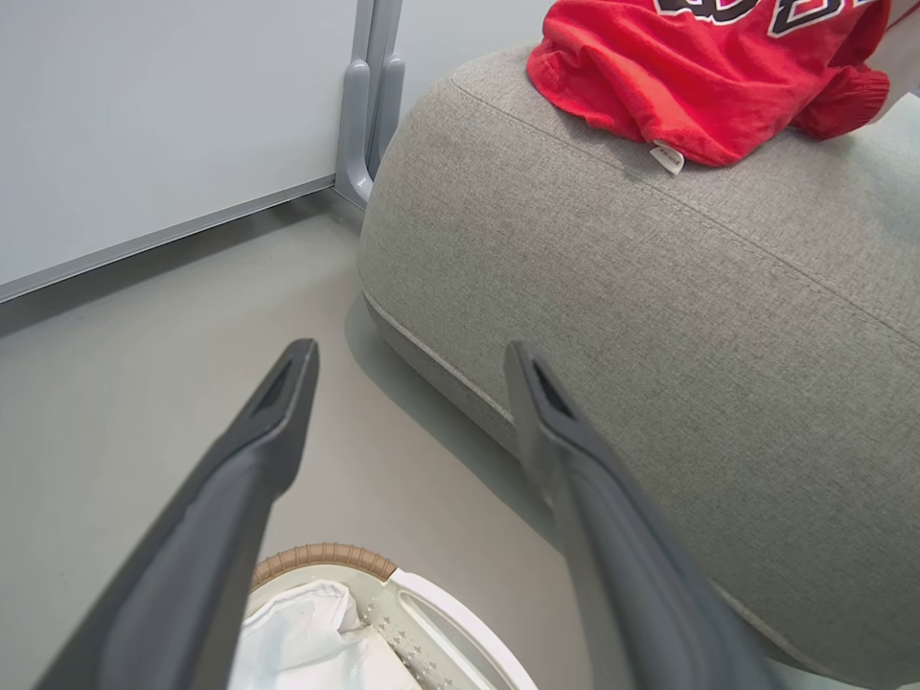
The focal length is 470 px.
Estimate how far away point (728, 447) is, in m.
0.287
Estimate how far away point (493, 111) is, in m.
0.341
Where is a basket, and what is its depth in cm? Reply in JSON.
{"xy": [455, 655], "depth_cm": 26.6}
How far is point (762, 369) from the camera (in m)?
0.264
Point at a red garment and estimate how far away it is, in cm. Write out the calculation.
Pixel: (689, 73)
Endpoints: (534, 82), (887, 82)
Apparent span = 887 - 534 = 353 px
Physical span ~ 22.5 cm
Depth = focal length * physical span / apparent span = 470 * 22.5 / 353 = 30.0 cm
